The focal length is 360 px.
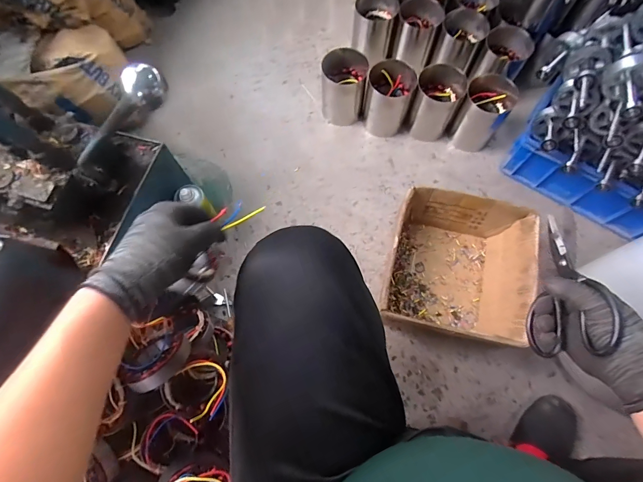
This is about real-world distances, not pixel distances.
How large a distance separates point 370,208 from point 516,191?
358 mm

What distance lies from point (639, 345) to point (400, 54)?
0.95m

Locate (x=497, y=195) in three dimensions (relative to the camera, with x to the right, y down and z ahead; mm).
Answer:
(455, -117, 918)

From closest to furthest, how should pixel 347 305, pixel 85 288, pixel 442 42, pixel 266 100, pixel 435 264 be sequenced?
1. pixel 85 288
2. pixel 347 305
3. pixel 435 264
4. pixel 442 42
5. pixel 266 100

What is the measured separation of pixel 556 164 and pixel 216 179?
2.745 feet

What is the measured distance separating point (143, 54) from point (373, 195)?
86.1 centimetres

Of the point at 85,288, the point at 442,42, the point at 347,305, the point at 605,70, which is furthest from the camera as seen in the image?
the point at 442,42

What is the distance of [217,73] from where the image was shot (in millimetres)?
1065

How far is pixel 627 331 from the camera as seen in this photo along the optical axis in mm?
372

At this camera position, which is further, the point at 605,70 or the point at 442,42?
the point at 442,42

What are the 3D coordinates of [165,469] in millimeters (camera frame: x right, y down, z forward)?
(-282, 415, 644)

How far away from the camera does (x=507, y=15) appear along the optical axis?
1016 mm

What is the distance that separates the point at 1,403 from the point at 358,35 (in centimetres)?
110.0

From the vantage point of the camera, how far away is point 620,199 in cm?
80.2

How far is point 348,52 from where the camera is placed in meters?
0.94

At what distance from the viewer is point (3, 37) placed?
832 millimetres

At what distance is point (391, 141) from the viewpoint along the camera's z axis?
99.9cm

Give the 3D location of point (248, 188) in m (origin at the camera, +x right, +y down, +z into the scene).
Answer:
(-0.196, -0.141, 0.949)

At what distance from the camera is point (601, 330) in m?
0.38

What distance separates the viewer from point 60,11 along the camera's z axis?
857mm

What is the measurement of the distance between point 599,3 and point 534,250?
623 millimetres

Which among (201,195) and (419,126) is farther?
(419,126)

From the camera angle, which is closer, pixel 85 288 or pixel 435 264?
pixel 85 288
